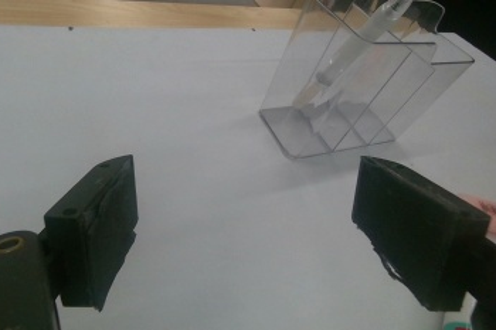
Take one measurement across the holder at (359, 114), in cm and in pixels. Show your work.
True span ≈ 13.2 cm
Opposite edges: (274, 79), (454, 79)
Span in pixels = 454 - 274 = 180 px
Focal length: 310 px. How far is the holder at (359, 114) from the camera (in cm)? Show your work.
Depth = focal length × true span / span in pixels = 310 × 13.2 / 180 = 22.7 cm
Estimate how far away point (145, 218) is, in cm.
18.2
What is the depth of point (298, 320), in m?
0.164
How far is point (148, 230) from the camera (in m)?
0.178
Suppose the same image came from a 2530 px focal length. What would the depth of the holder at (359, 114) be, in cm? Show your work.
Depth = focal length × true span / span in pixels = 2530 × 13.2 / 180 = 185.5 cm
